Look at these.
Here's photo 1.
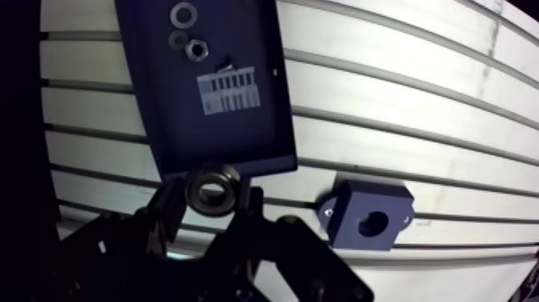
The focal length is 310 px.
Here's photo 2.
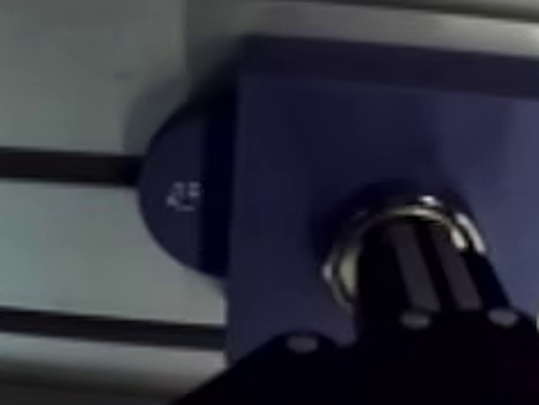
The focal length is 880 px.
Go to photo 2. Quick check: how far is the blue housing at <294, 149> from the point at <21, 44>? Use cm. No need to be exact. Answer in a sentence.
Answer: A string stretched from the blue housing at <294, 149> to the point at <21, 44> would measure 7 centimeters.
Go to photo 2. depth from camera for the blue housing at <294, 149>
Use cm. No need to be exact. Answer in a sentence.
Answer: Relative to the camera, the blue housing at <294, 149> sits at a depth of 18 centimeters.
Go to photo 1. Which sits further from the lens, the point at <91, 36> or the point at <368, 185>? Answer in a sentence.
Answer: Of the two, the point at <368, 185> and the point at <91, 36>, the farther is the point at <368, 185>.
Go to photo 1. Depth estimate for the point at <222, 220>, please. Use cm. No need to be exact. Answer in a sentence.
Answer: The camera sees the point at <222, 220> at a depth of 33 centimeters.
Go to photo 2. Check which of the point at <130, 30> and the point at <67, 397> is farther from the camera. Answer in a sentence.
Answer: Comparing how far the point at <130, 30> and the point at <67, 397> are from the camera, the farther is the point at <67, 397>.
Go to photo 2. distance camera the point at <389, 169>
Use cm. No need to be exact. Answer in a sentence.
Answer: The camera's distance to the point at <389, 169> comes out to 18 centimeters.
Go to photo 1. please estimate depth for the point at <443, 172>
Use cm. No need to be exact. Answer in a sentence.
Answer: The distance from the camera to the point at <443, 172> is 31 centimeters.
